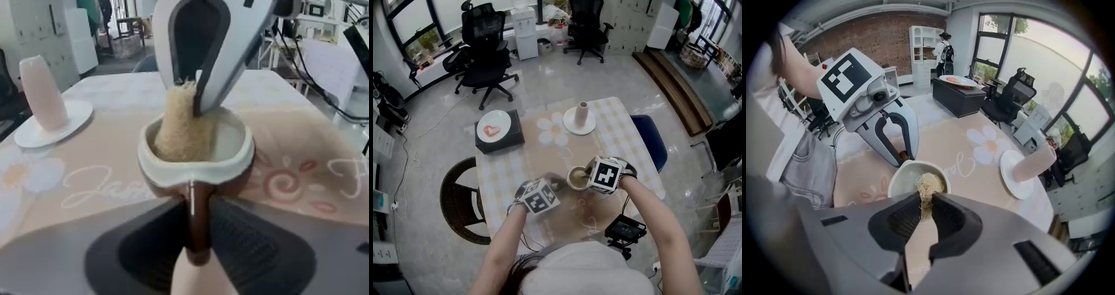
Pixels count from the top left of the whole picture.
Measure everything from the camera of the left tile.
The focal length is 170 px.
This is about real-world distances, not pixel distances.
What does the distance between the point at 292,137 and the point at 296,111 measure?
0.274 ft

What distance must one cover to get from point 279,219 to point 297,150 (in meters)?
0.17

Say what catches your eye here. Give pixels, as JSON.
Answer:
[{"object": "cup", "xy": [228, 153]}]

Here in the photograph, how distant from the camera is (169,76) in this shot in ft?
0.43

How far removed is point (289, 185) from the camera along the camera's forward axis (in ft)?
0.54

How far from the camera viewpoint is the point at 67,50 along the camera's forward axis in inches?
74.16

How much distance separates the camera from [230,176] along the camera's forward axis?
112 mm

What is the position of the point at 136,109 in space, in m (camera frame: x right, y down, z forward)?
(-0.090, -0.069, 0.310)

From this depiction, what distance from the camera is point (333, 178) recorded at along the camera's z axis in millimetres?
160

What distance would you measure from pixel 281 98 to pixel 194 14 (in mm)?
268

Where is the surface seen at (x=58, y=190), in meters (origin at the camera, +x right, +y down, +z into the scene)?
(-0.144, 0.054, 0.180)

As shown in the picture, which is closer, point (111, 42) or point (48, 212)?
point (48, 212)

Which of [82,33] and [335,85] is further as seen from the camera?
[82,33]

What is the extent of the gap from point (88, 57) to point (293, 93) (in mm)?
2953

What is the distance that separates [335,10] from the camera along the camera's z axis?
1444mm

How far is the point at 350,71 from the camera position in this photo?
35.71 inches

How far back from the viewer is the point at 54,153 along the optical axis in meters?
0.23

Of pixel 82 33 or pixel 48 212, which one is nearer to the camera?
pixel 48 212
